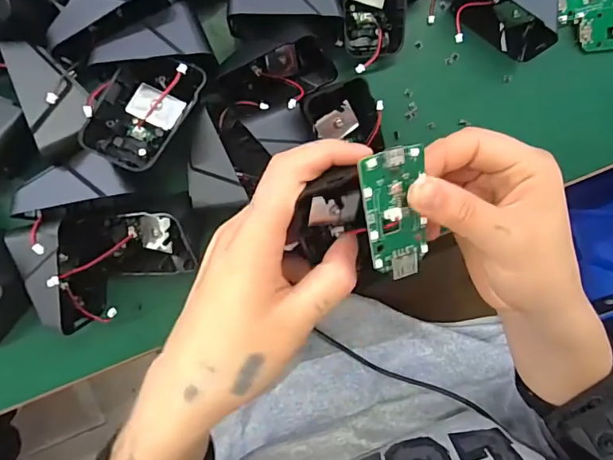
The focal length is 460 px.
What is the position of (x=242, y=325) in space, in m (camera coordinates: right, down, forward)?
(-0.027, 0.041, 0.215)

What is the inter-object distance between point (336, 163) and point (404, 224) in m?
0.043

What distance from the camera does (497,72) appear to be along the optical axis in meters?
0.312

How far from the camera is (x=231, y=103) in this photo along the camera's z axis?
0.294m

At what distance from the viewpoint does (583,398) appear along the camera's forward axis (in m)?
0.265

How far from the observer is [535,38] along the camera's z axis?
0.287m

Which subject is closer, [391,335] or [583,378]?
[583,378]

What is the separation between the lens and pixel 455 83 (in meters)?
0.313

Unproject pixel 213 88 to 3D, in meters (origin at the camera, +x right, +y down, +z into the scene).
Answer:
(-0.054, -0.086, 0.279)

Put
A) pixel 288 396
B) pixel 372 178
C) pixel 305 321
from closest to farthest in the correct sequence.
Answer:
pixel 372 178 → pixel 305 321 → pixel 288 396

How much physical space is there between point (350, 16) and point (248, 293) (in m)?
0.193

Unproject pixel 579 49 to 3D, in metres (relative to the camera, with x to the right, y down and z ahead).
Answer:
(0.205, -0.135, 0.308)

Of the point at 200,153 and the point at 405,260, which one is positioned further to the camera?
the point at 200,153

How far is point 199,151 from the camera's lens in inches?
10.86

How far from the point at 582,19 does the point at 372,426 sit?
33.3 cm

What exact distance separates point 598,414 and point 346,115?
0.229 metres

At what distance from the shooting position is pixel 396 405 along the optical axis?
35.2 centimetres

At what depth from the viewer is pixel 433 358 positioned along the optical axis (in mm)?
385

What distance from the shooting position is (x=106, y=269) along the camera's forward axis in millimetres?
311

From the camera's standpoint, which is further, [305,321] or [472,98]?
[472,98]

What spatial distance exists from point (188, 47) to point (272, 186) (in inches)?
4.38

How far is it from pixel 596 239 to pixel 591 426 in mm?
385

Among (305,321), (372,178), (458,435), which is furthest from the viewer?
(458,435)
